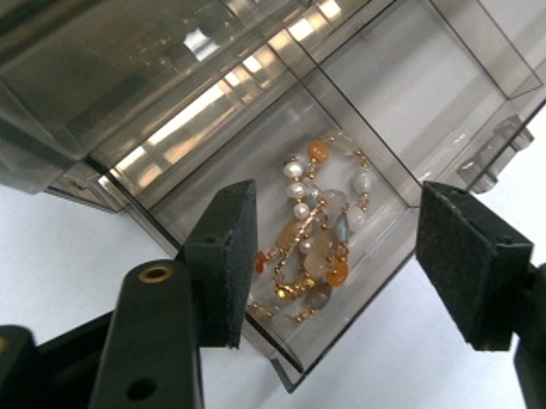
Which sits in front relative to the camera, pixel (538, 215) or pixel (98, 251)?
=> Pixel (98, 251)
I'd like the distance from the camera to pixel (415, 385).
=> 13.7cm
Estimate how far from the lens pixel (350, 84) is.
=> 14.4cm
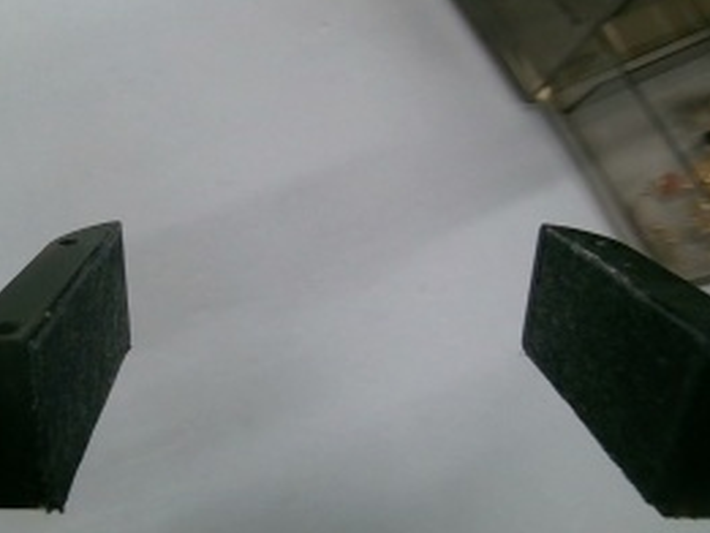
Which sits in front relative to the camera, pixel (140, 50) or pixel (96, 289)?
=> Pixel (96, 289)
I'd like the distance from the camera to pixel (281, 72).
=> 19.0cm
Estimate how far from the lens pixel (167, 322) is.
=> 15.9cm
